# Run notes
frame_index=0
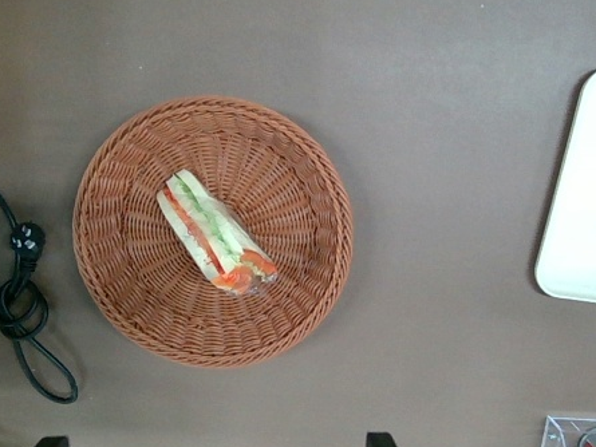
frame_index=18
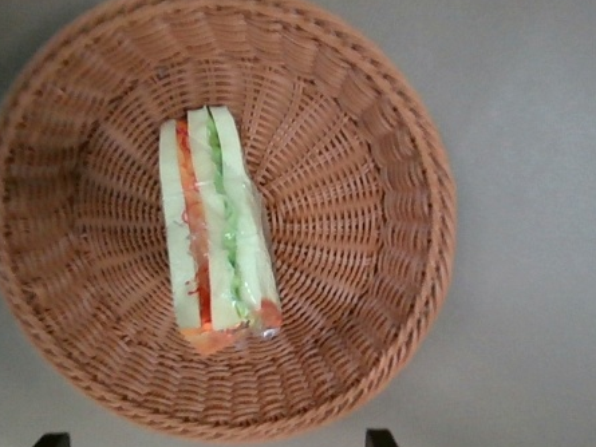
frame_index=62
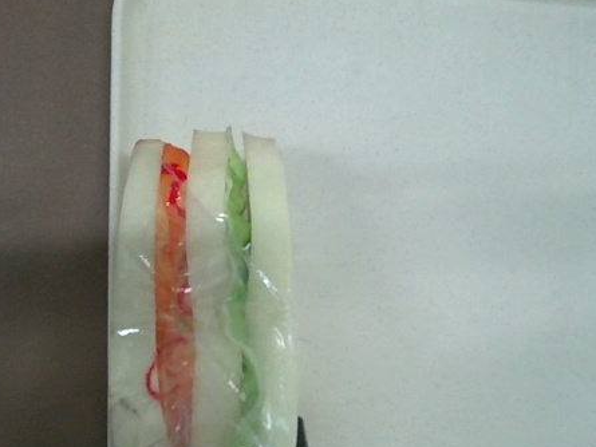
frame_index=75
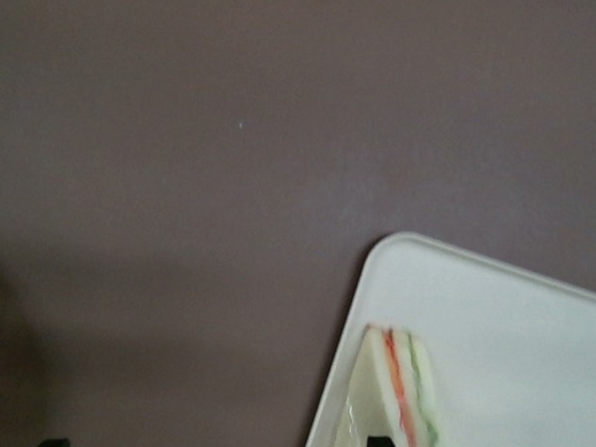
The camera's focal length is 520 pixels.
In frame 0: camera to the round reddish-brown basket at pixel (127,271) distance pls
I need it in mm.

585

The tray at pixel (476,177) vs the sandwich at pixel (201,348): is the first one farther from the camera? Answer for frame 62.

Yep.

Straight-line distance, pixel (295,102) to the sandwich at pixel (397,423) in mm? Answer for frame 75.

255

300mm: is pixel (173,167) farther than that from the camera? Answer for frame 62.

Nope.

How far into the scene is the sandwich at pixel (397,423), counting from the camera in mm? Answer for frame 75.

383

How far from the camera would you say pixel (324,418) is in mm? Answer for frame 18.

342

